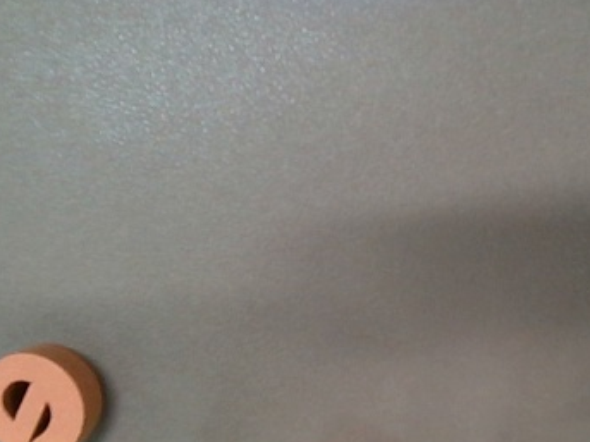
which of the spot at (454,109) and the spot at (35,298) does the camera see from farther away the spot at (35,298)
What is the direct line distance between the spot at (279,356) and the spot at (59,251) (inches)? 2.2 inches
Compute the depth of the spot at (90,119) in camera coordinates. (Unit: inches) 6.1 inches
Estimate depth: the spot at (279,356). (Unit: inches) 5.9 inches
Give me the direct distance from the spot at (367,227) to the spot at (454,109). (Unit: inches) 1.2 inches
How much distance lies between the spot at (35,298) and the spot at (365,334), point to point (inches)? 3.1 inches
